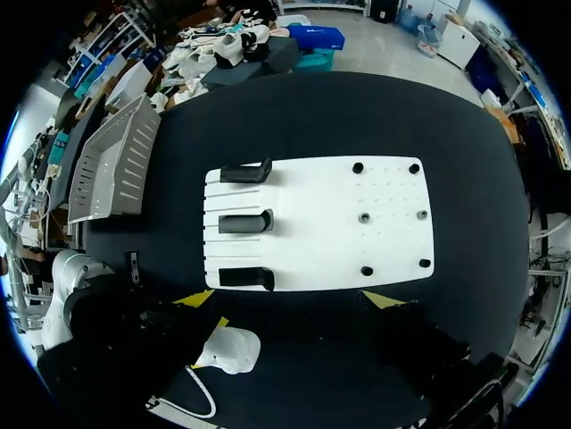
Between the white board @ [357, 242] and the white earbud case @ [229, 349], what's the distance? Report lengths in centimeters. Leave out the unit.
16.9
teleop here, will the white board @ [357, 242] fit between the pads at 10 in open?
yep
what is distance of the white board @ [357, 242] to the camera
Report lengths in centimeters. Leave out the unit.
20.4
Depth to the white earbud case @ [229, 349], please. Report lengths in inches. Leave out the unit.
3.8
